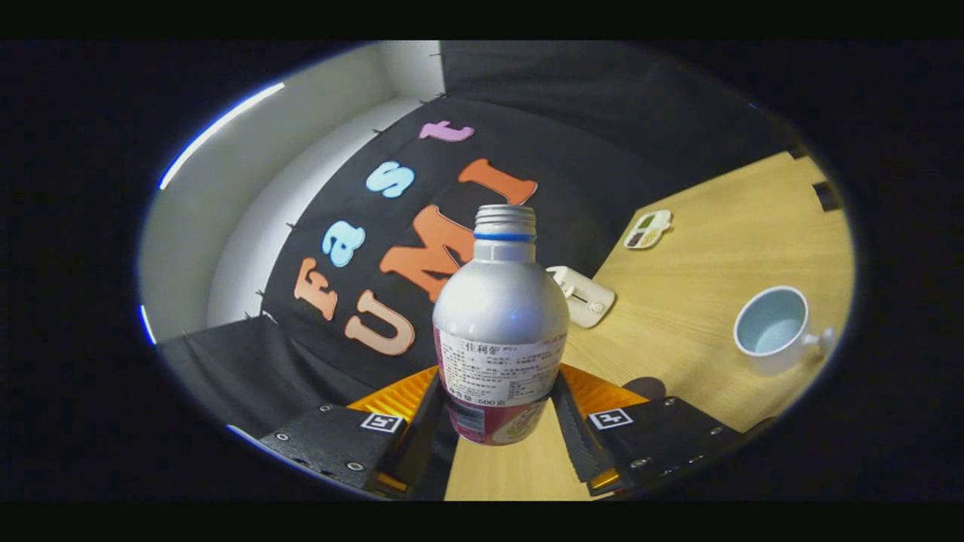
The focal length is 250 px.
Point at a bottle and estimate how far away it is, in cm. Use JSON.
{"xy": [501, 331], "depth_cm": 9.2}
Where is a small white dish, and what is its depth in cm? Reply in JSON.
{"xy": [648, 229], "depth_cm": 50.5}
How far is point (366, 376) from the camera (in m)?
1.050
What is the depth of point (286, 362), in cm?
92.6
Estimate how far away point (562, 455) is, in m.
0.326
